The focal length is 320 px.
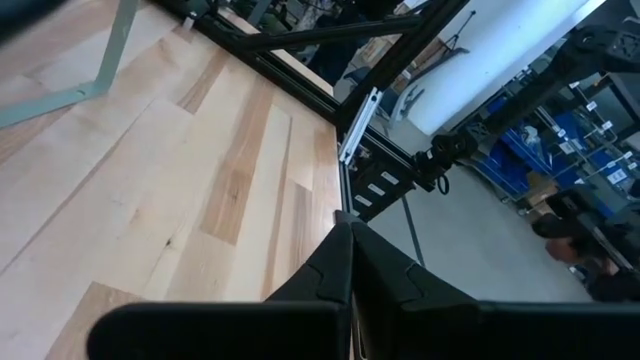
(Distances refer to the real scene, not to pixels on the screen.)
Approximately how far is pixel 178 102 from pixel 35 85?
151 mm

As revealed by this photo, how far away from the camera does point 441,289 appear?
0.063 m

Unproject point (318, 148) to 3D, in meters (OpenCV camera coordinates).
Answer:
(-0.007, -0.067, 0.614)

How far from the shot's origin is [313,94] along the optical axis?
28.51 inches

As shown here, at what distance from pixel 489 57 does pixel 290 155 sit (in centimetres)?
370.9

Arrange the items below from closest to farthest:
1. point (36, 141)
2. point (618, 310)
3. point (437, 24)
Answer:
1. point (618, 310)
2. point (36, 141)
3. point (437, 24)

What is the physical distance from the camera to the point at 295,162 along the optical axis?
1.727ft

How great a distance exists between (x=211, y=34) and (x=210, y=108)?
22.4 cm

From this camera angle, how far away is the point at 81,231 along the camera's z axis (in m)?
0.247

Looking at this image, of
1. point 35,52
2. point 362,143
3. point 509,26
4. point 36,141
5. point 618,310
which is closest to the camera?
point 618,310

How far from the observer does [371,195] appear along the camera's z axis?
33.55 inches

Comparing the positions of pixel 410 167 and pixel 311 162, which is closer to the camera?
pixel 311 162

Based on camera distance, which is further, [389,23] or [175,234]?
[389,23]

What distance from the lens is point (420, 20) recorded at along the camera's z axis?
21.92 inches

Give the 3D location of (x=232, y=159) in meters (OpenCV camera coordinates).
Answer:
(-0.118, -0.033, 0.427)

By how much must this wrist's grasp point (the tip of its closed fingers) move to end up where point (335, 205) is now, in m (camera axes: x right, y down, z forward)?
(0.011, 0.015, 0.408)

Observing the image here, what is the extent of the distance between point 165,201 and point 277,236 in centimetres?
13.0

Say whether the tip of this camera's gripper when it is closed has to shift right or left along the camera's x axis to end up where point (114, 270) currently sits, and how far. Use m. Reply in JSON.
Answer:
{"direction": "left", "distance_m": 0.168}

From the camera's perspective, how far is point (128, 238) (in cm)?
26.8

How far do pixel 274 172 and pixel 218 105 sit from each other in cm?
13.6

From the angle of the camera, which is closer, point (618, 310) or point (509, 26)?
point (618, 310)

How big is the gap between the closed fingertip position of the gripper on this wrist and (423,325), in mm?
61

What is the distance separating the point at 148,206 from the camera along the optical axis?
30.0 centimetres

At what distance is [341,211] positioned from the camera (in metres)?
0.503

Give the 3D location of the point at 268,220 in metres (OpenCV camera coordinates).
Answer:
(-0.065, 0.044, 0.393)

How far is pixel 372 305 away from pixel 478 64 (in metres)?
4.065

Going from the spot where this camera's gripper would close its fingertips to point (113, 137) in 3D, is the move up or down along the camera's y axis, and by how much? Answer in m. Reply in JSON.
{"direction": "up", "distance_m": 0.066}
